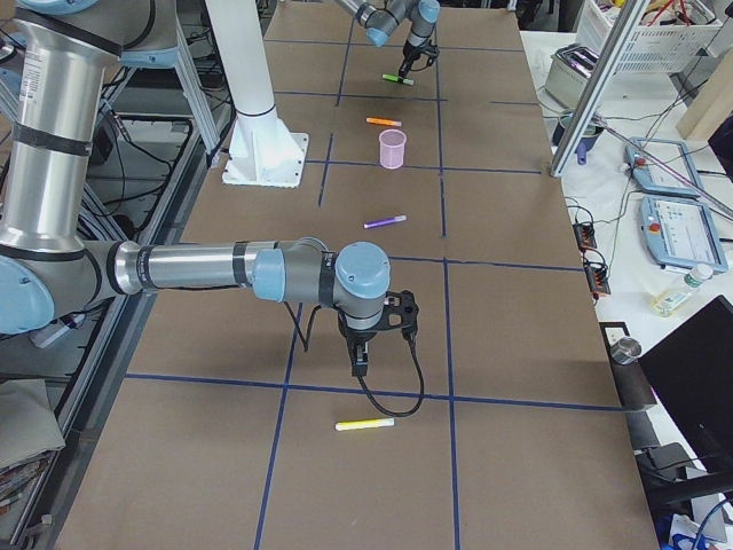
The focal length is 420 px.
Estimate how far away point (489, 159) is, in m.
1.501
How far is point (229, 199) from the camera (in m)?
1.384
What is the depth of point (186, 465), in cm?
92.3
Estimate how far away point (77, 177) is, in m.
0.591
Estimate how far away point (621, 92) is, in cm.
192.2
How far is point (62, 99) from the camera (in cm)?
54.6
